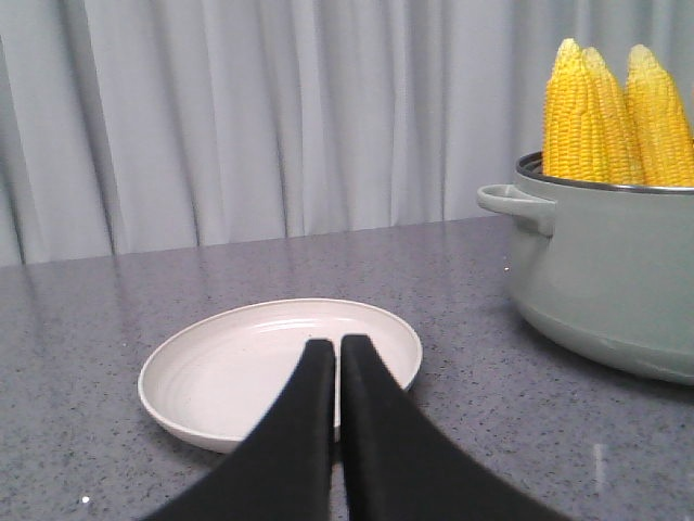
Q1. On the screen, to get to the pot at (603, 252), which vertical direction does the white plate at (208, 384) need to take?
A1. up

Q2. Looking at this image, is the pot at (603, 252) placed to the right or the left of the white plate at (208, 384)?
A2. right

